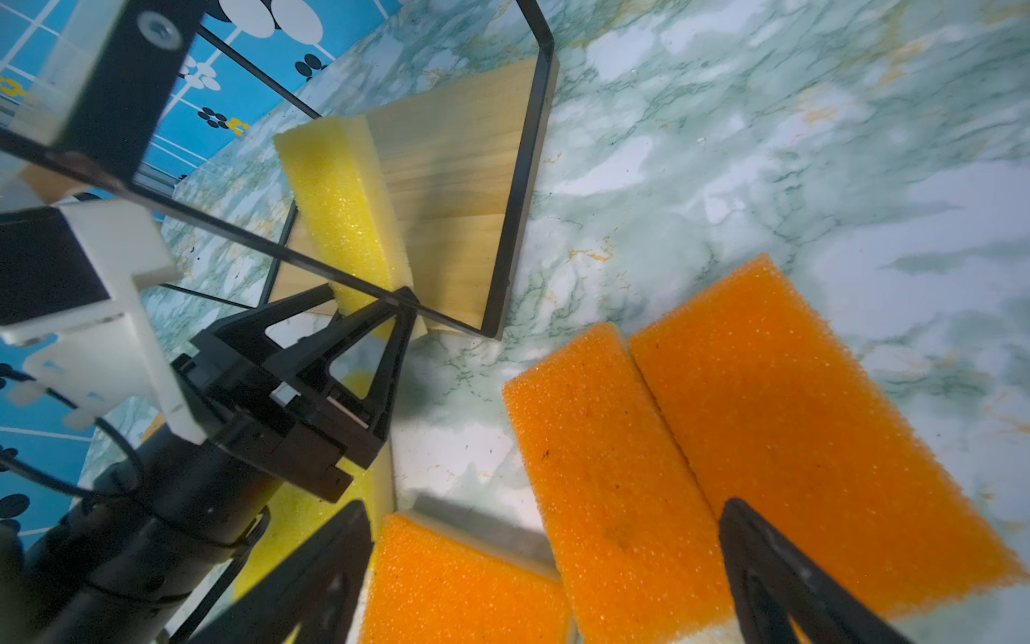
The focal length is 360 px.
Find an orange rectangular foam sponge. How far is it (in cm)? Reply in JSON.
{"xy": [631, 528], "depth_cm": 14.6}
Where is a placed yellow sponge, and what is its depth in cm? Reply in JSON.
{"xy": [327, 151], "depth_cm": 18.2}
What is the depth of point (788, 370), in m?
0.135
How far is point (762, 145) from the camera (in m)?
0.183
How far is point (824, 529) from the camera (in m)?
0.119
